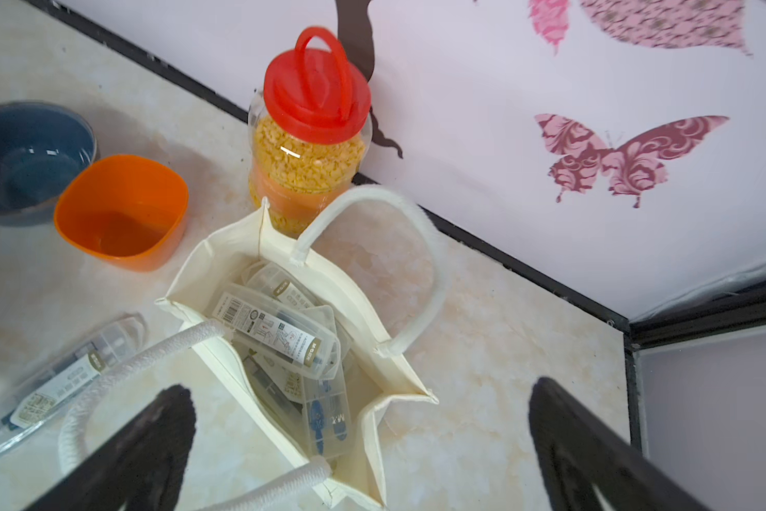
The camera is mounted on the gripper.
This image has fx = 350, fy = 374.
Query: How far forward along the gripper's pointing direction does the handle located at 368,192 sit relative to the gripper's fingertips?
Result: 0.155 meters
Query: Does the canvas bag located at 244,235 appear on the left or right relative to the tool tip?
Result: left
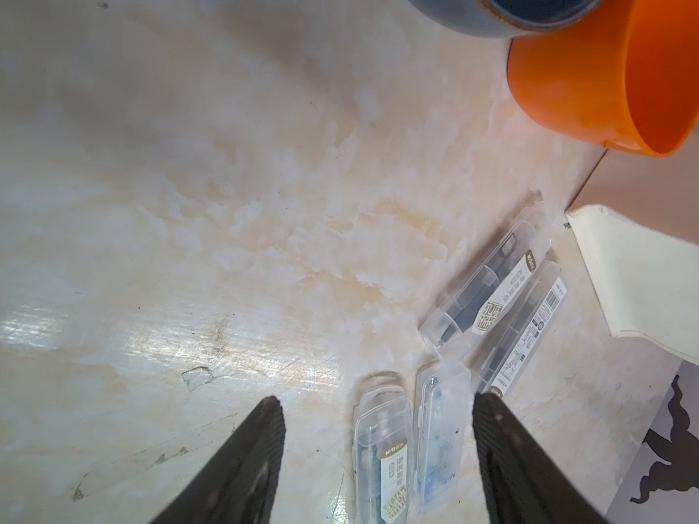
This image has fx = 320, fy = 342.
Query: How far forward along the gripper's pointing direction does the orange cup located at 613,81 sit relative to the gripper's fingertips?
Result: 0.101 meters
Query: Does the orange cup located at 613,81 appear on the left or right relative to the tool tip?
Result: right
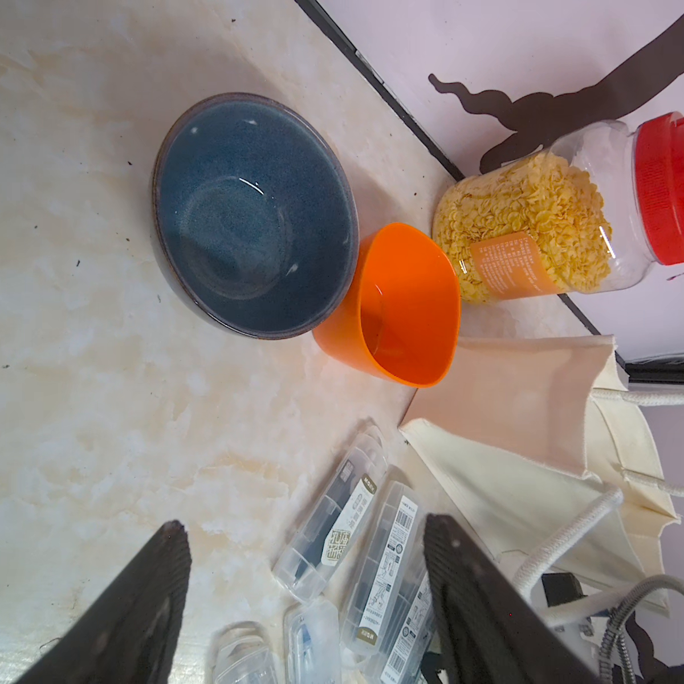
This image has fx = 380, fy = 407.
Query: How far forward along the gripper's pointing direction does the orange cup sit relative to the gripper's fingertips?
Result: 0.260 meters
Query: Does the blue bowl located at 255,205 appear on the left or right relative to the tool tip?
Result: left
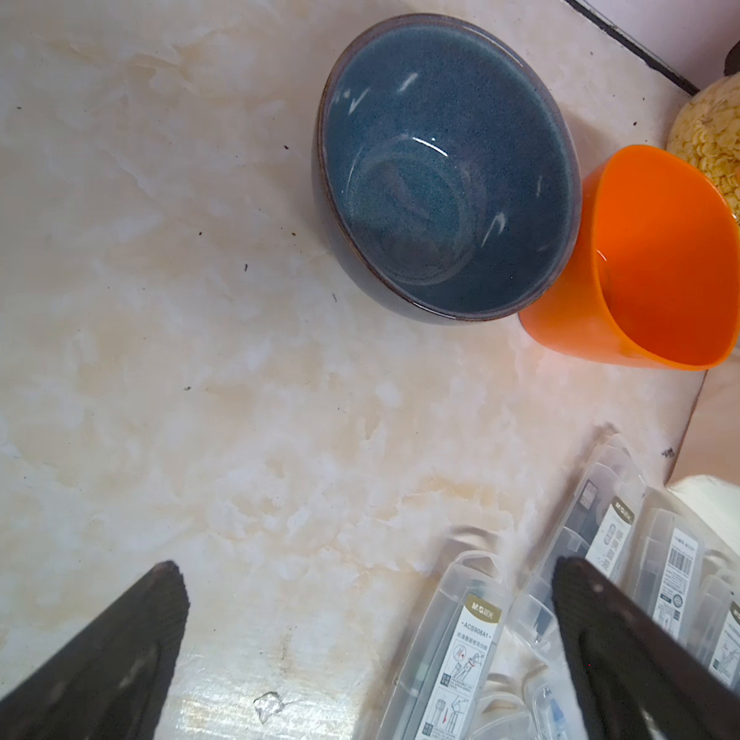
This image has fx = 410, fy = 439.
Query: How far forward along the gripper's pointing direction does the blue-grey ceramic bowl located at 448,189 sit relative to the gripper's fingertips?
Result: 0.206 meters
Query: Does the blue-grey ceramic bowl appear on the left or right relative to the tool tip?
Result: right
